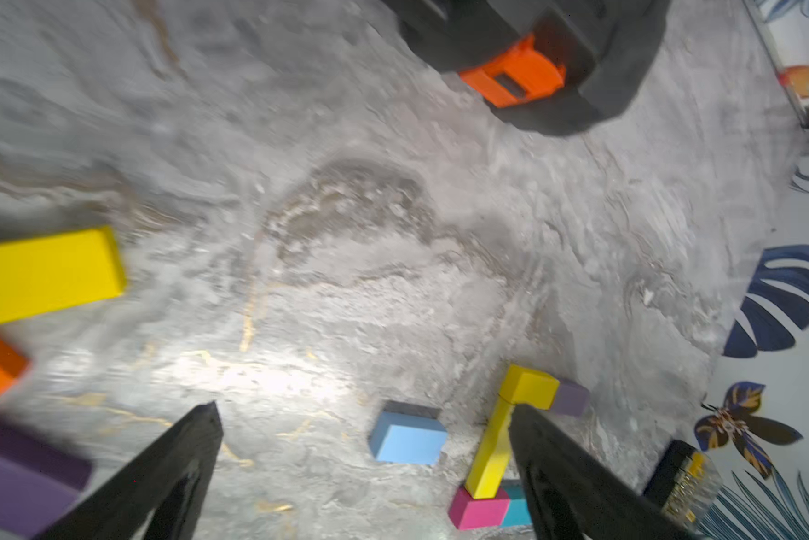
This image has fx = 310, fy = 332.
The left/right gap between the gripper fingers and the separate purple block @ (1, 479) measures 0.16 metres to the left.
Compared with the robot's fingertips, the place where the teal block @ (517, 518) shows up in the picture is lower.
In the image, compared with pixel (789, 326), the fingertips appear lower.
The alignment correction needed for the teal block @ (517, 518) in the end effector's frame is 0.16 metres to the right and 0.29 metres down.
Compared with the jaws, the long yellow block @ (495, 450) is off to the right.
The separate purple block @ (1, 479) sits 0.14 metres from the camera.
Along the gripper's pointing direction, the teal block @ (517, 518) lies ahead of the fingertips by 0.10 metres.
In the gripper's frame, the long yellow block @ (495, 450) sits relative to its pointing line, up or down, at 0.19 metres down.
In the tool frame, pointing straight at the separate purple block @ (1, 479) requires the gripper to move down.
